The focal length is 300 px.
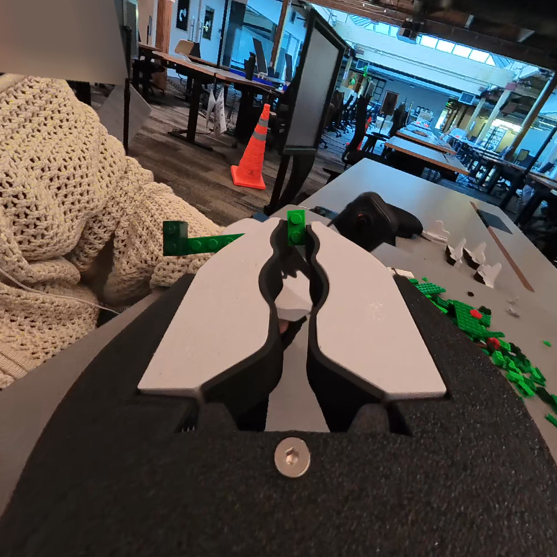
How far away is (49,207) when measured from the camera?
0.908 feet

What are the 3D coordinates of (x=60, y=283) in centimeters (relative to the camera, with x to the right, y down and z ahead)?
(-24.2, 0.2, 35.6)

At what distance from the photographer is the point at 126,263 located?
36.7cm

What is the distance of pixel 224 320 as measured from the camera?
0.081m

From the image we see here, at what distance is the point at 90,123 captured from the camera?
1.022 feet

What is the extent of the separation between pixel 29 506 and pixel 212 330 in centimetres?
4.0

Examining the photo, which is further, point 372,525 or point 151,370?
point 151,370

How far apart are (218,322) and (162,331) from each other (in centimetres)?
1.3

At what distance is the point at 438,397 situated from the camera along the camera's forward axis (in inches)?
2.51

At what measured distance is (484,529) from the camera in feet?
0.146

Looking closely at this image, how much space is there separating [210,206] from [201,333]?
2213 millimetres

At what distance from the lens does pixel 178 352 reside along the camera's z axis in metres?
0.074

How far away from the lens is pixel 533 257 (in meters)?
0.934

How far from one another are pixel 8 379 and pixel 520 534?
33.3 cm

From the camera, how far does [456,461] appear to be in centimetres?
5.2

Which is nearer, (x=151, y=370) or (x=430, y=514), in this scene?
(x=430, y=514)

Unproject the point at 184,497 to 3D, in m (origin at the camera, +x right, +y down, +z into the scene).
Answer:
(-0.014, 0.032, 0.049)

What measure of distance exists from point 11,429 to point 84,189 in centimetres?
20.8

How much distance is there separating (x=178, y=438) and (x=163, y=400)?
12 mm

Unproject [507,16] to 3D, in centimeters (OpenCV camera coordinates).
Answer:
(303.3, -348.6, 351.5)
